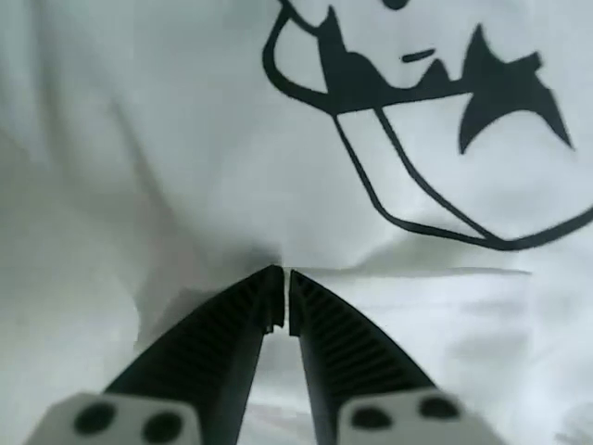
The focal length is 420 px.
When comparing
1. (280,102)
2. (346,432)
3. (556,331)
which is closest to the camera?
(346,432)

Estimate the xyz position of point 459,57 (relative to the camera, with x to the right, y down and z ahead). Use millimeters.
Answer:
(50, -54, 137)

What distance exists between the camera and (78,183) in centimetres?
12.0

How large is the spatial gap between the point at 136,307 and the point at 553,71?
0.16 metres

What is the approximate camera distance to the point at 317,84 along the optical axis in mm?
129

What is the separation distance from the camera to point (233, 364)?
3.60 inches

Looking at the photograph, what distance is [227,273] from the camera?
0.441 ft

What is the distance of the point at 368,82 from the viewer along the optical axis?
0.13 m

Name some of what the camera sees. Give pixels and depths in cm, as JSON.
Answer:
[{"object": "white shirt", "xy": [184, 139], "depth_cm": 12.4}]

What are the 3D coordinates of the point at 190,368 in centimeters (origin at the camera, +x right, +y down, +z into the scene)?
(-2.4, 3.1, 8.9)

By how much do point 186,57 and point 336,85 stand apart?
4.5cm

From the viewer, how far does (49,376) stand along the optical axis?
12.8cm

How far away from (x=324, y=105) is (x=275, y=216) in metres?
0.04

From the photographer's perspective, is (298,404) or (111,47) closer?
(111,47)

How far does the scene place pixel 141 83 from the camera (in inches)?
4.69

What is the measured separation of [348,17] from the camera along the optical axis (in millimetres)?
128

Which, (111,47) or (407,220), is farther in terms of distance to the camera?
(407,220)

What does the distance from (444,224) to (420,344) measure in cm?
4.5
